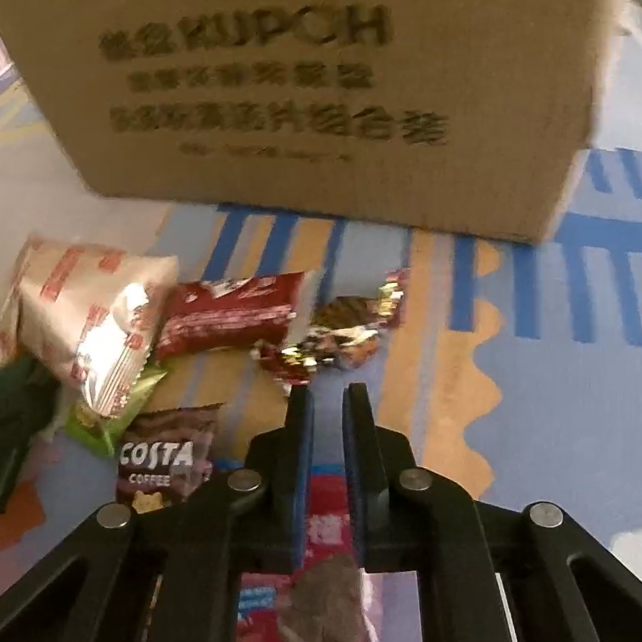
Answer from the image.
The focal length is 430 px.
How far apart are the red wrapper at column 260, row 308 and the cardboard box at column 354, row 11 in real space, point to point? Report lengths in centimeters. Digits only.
9.5
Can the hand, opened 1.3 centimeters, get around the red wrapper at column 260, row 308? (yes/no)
No.
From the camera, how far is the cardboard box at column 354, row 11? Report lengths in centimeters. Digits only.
9.6
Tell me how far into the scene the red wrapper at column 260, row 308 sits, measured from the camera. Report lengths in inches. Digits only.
5.5
